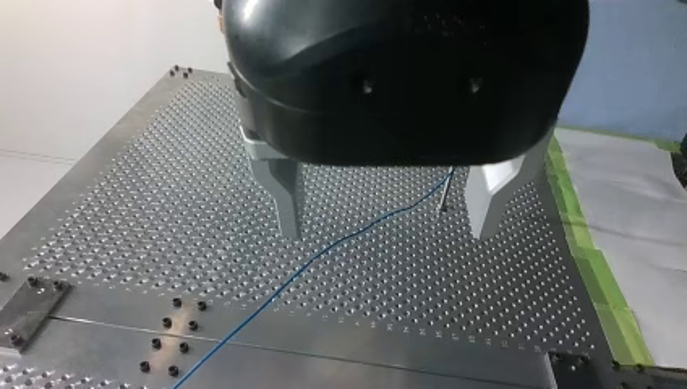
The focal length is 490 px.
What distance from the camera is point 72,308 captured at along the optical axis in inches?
22.29

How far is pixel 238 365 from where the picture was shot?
533 millimetres

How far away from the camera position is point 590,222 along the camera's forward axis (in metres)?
0.823

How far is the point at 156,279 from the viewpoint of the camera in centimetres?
61.6

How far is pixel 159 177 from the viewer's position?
0.783 metres

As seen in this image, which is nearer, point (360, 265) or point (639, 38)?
point (360, 265)

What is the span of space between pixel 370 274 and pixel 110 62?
1368 millimetres

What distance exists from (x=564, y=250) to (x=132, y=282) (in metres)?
0.613

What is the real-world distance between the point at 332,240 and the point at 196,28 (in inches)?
43.40

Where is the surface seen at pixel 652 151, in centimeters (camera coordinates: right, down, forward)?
(65.5, -12.6, 107.0)

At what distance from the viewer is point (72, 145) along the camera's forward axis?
6.034 ft

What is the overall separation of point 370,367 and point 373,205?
0.991ft

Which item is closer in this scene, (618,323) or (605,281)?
(618,323)

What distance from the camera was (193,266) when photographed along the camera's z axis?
0.640 m

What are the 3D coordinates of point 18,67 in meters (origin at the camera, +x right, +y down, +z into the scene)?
(-1.114, -0.481, 1.659)

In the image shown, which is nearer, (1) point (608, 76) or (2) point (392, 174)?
(2) point (392, 174)

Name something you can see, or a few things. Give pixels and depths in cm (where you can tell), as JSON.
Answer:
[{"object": "blue cable", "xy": [324, 250]}, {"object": "thin post", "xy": [444, 193], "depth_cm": 79.1}]

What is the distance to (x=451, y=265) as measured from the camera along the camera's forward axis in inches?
27.48
